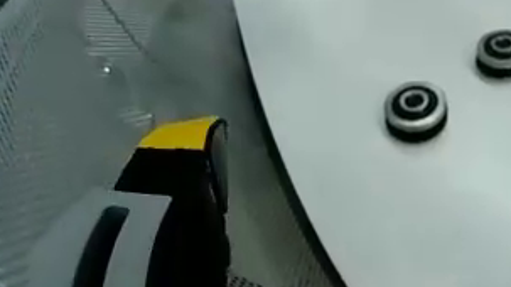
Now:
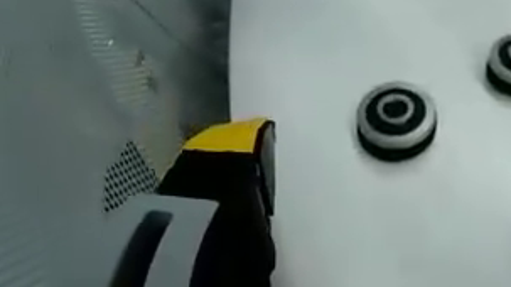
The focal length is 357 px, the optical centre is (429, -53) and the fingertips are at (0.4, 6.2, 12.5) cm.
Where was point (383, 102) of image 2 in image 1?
[404, 96]
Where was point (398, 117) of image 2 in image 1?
[417, 106]
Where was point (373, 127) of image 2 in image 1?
[398, 116]
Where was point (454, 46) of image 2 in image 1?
[446, 48]
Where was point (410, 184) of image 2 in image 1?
[432, 161]
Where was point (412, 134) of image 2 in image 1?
[430, 118]
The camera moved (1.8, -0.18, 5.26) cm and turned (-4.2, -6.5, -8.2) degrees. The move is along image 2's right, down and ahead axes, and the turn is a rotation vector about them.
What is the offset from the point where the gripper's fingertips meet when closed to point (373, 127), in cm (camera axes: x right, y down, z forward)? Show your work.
In image 1: (398, 116)
Lens distortion: noticeable, but triangulation still works here
With the camera's turn undone = (398, 116) rotated by (4.2, 6.5, 8.2) degrees = (418, 81)
Disparity in y = 81 - 127 = -46 px
Pixels from centre = 81 - (-53) = 134 px
Depth = (focal length · move down - pixels from centre · move ahead) / disparity = (357 · (-0.18) - 134 · 5.26) / (-46) = (-64.26 - 704.84) / (-46) = -769.1 / (-46) = 16.7 cm
Right of the camera ≈ -2.9 cm
Down from the camera ≈ 9.4 cm
Offset = (right, down, depth) - fingertips = (-2.9, 9.4, 16.7) - (0.4, 6.2, 12.5) = (-3.3, 3.2, 4.2) cm
Would the fingertips close on that exact spot? no
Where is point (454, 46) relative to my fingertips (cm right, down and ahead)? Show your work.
In image 1: (446, 48)
Lens distortion: small
With the camera's turn undone = (446, 48) rotated by (4.2, 6.5, 8.2) degrees = (473, 25)
Disparity in y = 25 - 46 = -21 px
Pixels from centre = 25 - (-53) = 78 px
Depth = (focal length · move down - pixels from centre · move ahead) / disparity = (357 · (-0.18) - 78 · 5.26) / (-21) = (-64.26 - 410.28) / (-21) = -474.54 / (-21) = 22.6 cm
Right of the camera ≈ 1.6 cm
Down from the camera ≈ 6.5 cm
Offset = (right, down, depth) - fingertips = (1.6, 6.5, 22.6) - (0.4, 6.2, 12.5) = (1.2, 0.3, 10.1) cm
Would the fingertips close on that exact spot? no
